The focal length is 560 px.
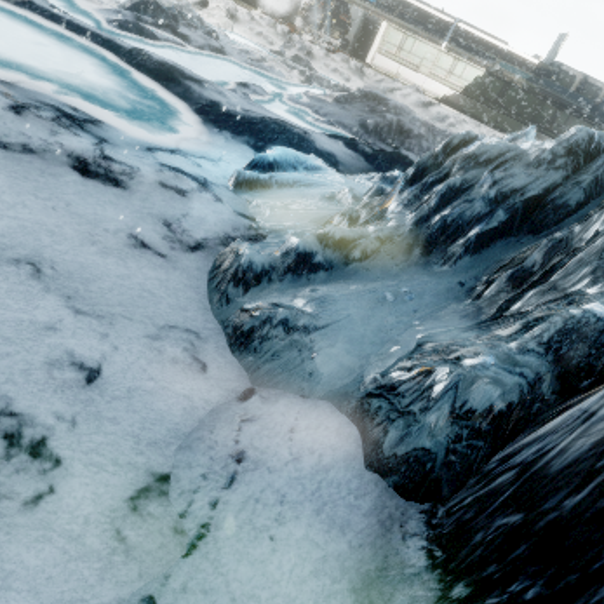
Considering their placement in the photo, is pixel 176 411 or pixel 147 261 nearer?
pixel 176 411

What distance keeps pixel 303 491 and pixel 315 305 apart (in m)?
2.44

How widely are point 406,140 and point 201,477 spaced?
62.7 feet

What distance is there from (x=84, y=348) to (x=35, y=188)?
144 inches

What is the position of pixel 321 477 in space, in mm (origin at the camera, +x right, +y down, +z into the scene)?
(169, 1549, 4912)

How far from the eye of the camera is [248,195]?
36.7 ft

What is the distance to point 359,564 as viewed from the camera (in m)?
4.33

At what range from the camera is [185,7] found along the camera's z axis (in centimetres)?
2504

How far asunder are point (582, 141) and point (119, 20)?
1879cm

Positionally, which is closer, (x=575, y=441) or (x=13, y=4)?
(x=575, y=441)

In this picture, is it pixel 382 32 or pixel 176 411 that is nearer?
pixel 176 411

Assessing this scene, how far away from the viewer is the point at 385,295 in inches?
261

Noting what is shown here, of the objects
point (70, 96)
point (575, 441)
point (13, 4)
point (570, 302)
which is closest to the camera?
point (575, 441)

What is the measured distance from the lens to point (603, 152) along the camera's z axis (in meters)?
7.12

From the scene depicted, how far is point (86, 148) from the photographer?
954cm

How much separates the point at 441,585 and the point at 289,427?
1.97m

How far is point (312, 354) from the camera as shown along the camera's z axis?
6.16m

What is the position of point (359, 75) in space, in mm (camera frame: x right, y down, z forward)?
(3511, -13841, 34041)

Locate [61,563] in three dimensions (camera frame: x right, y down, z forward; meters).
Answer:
(-1.66, 1.81, 3.86)

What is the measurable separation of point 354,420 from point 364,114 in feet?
64.2

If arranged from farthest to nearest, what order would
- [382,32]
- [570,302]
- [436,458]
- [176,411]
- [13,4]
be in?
[382,32]
[13,4]
[176,411]
[570,302]
[436,458]

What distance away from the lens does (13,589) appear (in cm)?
360

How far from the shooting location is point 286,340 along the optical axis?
646 cm
